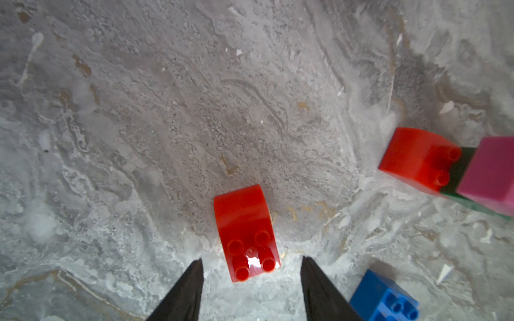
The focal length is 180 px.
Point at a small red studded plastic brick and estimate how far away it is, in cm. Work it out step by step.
Location: (243, 220)
Edge pixels: (221, 240), (271, 227)
Size in pixels = sqrt((271 - 221)^2 + (240 - 227)^2) = 52 px
Actual size ≈ 3.0 cm
Depth = focal length * actual size / size in pixels = 180 * 3.0 / 52 = 10.4 cm
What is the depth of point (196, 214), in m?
0.117
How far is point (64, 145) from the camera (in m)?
0.102
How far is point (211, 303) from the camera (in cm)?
12.7
